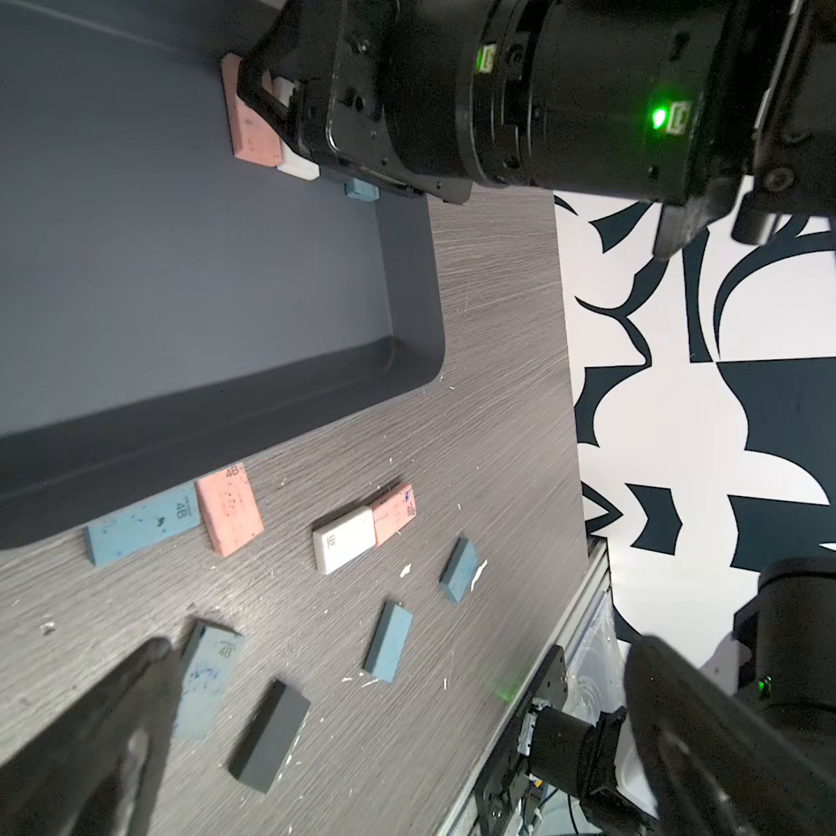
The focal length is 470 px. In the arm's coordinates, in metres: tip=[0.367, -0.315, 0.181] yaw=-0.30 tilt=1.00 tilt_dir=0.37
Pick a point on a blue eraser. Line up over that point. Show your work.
Blue eraser: pixel (165, 515)
Spot straight below the gripper: (107, 555)
Gap right in the picture ≈ 0.022 m
Gap up in the picture ≈ 0.013 m
Picture right, in the arm's axes = (cos(yaw), sin(yaw)) = (cos(-0.30), sin(-0.30)) = (0.955, -0.296)
Picture up, in the arm's axes = (-sin(yaw), cos(yaw)) = (0.296, 0.955)
Move = gap right · picture right + gap up · picture up = 0.022 · (0.955, -0.296) + 0.013 · (0.296, 0.955) = (0.025, 0.006) m
Target = tip + move = (0.367, -0.315) + (0.025, 0.006) = (0.392, -0.309) m
Distance to move = √(0.025² + 0.006²) = 0.026 m
Lined up to begin with (within 0.02 m)? 0.026 ≥ 0.02, so no
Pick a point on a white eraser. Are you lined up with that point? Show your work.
White eraser: pixel (346, 538)
Spot straight below the gripper: (107, 555)
Gap right in the picture ≈ 0.138 m
Gap up in the picture ≈ -0.014 m, ignoring height (the point only appears above the landing spot because of the viewpoint)
Picture right, in the arm's axes = (cos(yaw), sin(yaw)) = (cos(-0.30), sin(-0.30)) = (0.955, -0.296)
Picture up, in the arm's axes = (-sin(yaw), cos(yaw)) = (0.296, 0.955)
Move = gap right · picture right + gap up · picture up = 0.138 · (0.955, -0.296) + (-0.014) · (0.296, 0.955) = (0.128, -0.054) m
Target = tip + move = (0.367, -0.315) + (0.128, -0.054) = (0.495, -0.369) m
Distance to move = √(0.128² + (-0.054)²) = 0.139 m
Lined up (within 0.02 m)? 0.139 ≥ 0.02, so no
